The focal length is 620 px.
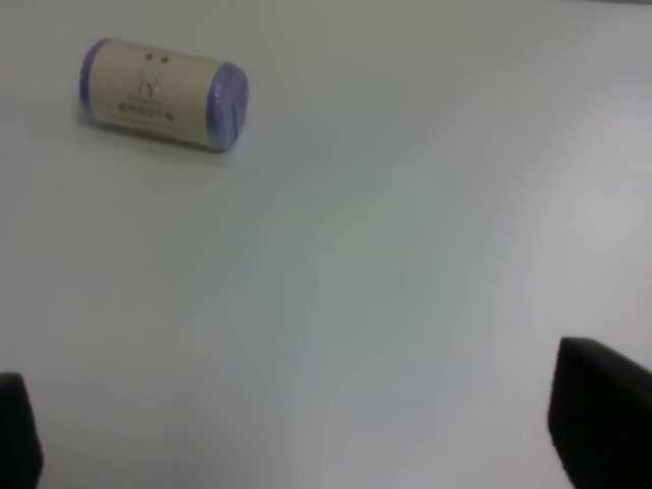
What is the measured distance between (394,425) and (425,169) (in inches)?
8.05

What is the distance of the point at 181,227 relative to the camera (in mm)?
449

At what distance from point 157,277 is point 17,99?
21.5 cm

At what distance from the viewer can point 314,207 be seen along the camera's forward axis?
18.18 inches

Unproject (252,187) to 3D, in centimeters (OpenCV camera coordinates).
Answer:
(-6.0, -5.2, 47.1)

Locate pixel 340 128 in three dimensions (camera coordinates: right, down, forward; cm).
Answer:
(0.7, -10.4, 50.6)

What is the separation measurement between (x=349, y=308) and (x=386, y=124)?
17.3cm

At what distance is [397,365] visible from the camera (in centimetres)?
39.4

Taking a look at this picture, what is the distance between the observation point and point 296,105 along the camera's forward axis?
520 millimetres

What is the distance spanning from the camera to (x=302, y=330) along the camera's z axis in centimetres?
40.6

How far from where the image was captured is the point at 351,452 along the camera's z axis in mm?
364

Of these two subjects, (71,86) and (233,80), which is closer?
(233,80)

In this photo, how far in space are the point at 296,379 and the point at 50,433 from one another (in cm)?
14.6

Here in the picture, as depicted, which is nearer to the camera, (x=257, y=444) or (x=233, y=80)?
(x=257, y=444)

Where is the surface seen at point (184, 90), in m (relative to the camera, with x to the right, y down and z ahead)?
(-0.103, -0.117, 0.440)

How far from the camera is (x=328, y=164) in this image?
485 mm

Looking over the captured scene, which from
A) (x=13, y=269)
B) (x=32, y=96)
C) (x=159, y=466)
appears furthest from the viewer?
(x=32, y=96)

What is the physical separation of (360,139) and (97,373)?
0.857 ft

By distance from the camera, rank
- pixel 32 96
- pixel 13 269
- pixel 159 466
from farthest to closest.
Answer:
pixel 32 96
pixel 13 269
pixel 159 466

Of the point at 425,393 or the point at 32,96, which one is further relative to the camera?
the point at 32,96

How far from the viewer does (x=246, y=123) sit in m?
0.506

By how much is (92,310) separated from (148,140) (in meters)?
0.152

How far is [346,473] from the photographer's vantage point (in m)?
0.358
